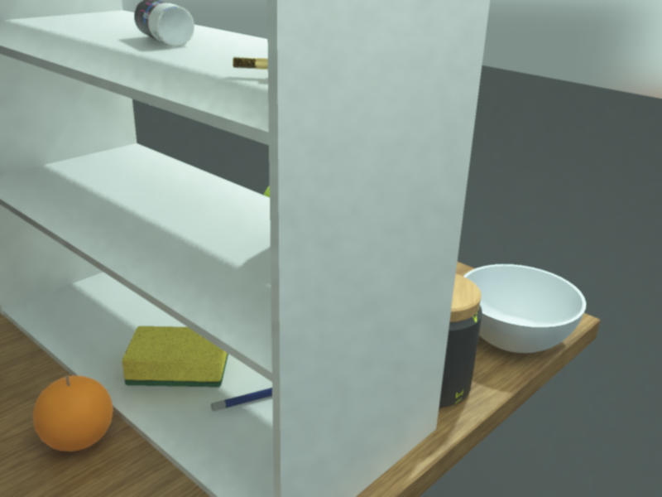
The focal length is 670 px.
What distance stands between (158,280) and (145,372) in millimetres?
160

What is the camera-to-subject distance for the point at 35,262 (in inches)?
31.00

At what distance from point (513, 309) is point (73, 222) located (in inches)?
19.68

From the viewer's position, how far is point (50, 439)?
55.9cm

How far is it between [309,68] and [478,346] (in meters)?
0.479

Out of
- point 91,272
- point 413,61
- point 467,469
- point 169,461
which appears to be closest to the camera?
point 413,61

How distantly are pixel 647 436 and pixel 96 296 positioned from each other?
135.4 centimetres

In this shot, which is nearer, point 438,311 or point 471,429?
point 438,311

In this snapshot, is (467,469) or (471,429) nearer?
(471,429)

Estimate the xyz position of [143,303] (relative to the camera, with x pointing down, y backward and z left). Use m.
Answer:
(0.065, -0.795, 0.223)

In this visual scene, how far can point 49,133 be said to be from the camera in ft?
2.458

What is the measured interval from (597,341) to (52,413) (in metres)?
1.719

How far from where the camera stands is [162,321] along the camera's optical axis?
76.1cm

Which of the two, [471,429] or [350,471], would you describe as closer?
[350,471]

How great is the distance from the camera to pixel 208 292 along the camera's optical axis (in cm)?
51.3

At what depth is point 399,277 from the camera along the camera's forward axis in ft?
1.598

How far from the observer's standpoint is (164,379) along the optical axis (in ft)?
2.145

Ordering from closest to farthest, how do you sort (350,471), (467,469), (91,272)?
(350,471) → (91,272) → (467,469)

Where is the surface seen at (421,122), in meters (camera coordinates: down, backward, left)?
(-0.084, -0.444, -0.060)

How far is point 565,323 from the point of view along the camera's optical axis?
687 mm

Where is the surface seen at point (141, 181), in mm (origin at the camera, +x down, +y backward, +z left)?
(-71, -718, 203)

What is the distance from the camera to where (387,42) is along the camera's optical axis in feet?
1.285

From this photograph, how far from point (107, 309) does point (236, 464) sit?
0.301 m
